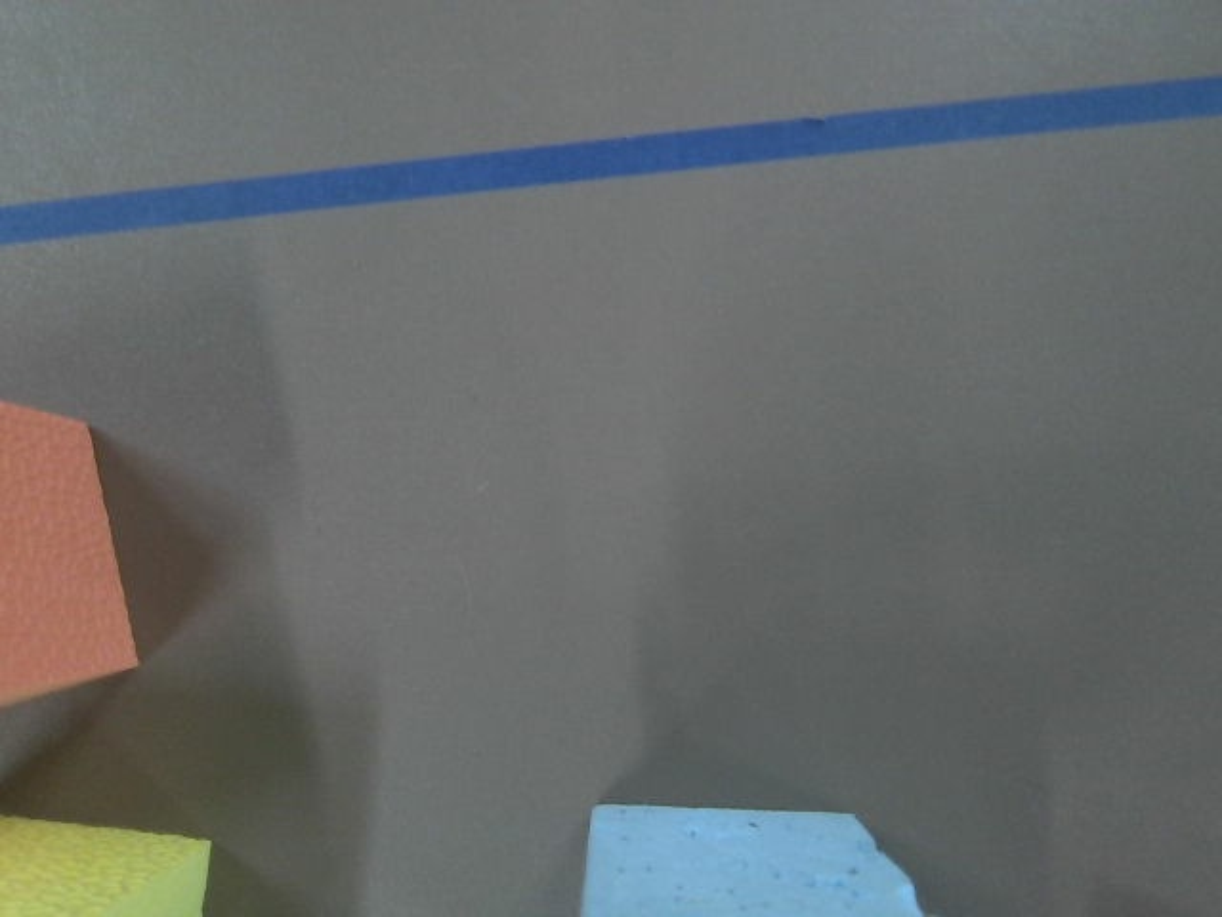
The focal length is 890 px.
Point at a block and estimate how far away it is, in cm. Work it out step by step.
Position in the image: (659, 860)
Edge pixels: (587, 861), (890, 861)
Apparent size = 890 - 587 = 303 px
Real size: about 6.1 cm
Depth = focal length * real size / apparent size = 890 * 6.1 / 303 = 17.9 cm
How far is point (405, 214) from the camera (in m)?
0.22
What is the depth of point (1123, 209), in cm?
21.5
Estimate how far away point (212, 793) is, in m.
0.21
